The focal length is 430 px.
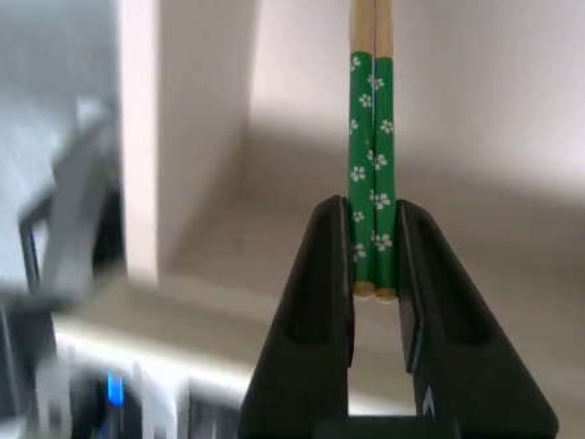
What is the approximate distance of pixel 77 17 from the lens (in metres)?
0.736

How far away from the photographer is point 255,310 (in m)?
0.249

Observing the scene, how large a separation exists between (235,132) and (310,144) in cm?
5.9

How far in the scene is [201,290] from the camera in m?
0.259

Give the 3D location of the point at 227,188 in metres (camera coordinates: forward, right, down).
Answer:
(0.340, -0.049, -0.024)

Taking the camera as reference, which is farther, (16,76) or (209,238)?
(16,76)

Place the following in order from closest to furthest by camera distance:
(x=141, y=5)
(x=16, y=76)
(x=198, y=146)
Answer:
(x=141, y=5), (x=198, y=146), (x=16, y=76)

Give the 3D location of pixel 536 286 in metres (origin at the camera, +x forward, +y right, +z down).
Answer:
(0.305, 0.184, 0.050)

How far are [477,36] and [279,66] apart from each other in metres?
0.144

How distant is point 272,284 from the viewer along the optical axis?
268 mm

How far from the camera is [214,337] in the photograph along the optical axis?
23.3cm

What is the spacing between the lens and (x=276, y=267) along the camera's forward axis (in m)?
0.286

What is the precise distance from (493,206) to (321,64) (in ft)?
0.573

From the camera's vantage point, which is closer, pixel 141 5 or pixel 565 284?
pixel 141 5

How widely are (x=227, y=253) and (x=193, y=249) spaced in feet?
0.073

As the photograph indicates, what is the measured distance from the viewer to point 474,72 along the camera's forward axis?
0.986 feet

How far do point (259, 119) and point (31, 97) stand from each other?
25.73 inches

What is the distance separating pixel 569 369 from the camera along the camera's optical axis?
9.06 inches

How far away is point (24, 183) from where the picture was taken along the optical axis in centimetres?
93.4

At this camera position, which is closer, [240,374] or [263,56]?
[240,374]

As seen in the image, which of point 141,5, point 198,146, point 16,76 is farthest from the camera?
point 16,76

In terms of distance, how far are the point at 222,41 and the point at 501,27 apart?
0.619ft

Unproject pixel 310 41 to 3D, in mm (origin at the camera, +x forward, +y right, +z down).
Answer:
(315, 14, -129)
